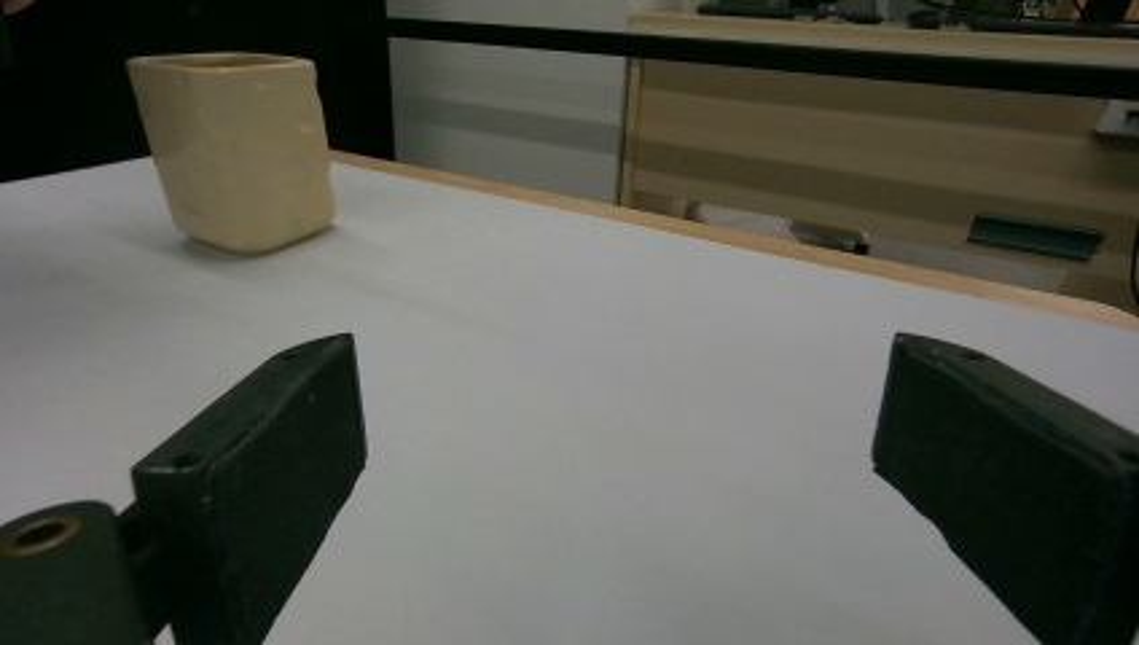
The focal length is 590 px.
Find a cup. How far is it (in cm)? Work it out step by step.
Location: (237, 149)
Endpoints: (154, 163), (326, 134)
Size in pixels = sqrt((326 - 154)**2 + (163 - 134)**2) = 174 px
Physical size ~ 10.2 cm
Distance = focal length * physical size / size in pixels = 590 * 10.2 / 174 = 34.6 cm
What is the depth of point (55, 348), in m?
0.27
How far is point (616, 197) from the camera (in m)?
1.58
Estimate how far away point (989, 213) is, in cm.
122.6
